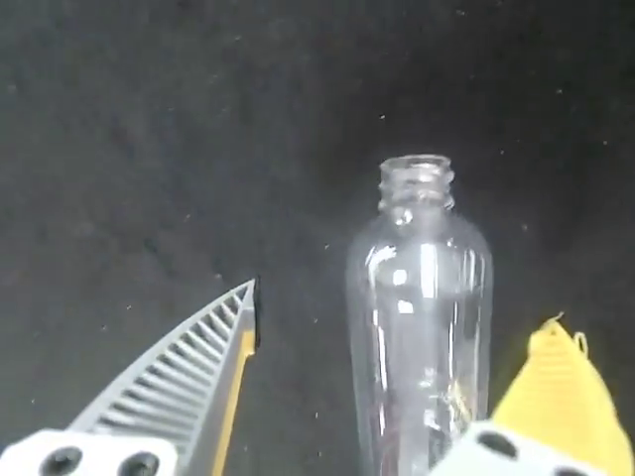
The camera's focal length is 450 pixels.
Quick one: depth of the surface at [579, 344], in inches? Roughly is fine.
6 in.
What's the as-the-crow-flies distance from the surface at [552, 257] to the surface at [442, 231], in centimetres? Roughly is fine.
4 cm.
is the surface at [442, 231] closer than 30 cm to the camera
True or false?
True.
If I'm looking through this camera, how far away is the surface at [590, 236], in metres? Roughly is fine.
0.14 m.
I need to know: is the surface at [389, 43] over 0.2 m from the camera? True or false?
False.
